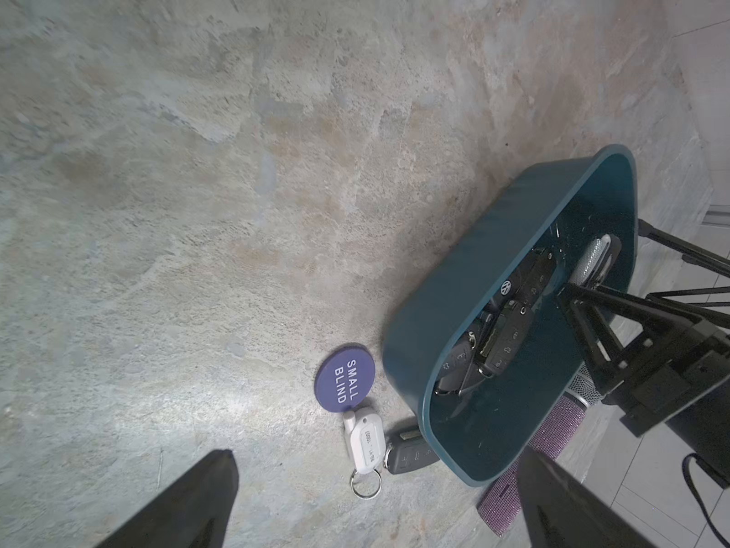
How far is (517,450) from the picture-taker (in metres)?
0.245

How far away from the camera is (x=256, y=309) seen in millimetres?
173

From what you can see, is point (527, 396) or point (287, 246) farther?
point (527, 396)

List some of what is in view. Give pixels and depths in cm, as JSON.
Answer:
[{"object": "purple disc marked SMALL BLIND", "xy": [345, 382], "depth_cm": 21.3}]

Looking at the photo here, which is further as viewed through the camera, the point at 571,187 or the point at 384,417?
the point at 384,417

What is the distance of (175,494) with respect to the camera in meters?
0.074

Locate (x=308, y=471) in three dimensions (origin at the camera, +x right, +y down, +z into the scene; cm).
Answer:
(-4.1, 13.5, 22.1)

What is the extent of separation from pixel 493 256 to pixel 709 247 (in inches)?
29.48

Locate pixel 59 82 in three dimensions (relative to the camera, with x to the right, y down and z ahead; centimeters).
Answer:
(-10.8, -6.4, 11.7)

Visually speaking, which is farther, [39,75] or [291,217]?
[291,217]

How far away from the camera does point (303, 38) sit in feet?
0.496

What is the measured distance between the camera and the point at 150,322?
0.149 meters

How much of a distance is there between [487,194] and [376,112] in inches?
4.56

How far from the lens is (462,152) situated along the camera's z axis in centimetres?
22.1

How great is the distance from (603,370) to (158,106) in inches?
12.34

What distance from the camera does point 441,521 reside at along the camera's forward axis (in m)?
0.341

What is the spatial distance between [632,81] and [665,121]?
12.1 cm

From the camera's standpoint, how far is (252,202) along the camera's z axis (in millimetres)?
159
